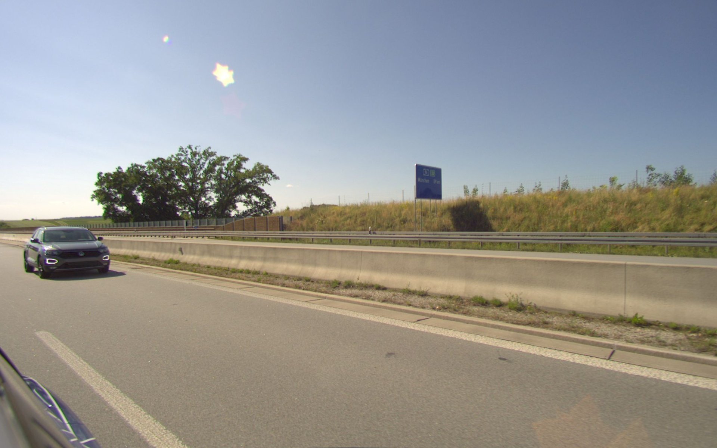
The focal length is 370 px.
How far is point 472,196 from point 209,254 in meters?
20.4

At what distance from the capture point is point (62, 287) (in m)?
9.29

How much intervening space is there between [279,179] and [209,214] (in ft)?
59.4

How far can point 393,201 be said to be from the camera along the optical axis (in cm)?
3305

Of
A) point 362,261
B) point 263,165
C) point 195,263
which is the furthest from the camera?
point 263,165

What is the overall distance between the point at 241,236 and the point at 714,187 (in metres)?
34.2

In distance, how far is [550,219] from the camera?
2224cm

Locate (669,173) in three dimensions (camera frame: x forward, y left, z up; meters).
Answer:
(25.31, -21.49, 3.25)

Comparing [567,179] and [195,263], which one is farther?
[567,179]

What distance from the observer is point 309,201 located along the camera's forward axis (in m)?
39.9

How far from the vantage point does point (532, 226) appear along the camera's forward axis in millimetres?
22313

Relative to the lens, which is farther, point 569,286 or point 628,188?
point 628,188

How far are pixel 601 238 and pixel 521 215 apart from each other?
699 centimetres

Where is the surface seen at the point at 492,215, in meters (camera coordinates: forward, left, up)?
(24.74, -9.25, 0.48)

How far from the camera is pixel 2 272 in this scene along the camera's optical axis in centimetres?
1292

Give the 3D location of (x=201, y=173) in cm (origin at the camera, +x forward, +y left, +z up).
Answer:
(7198, 2935, 918)

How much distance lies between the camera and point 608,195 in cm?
2164

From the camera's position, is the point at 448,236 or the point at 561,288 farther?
the point at 448,236

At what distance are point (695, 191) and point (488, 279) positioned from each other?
2067 cm

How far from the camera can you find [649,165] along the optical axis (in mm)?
24901

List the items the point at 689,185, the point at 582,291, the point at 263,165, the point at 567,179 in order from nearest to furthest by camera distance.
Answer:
1. the point at 582,291
2. the point at 689,185
3. the point at 567,179
4. the point at 263,165

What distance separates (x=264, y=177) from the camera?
227 ft

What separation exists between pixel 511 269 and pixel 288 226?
105 feet
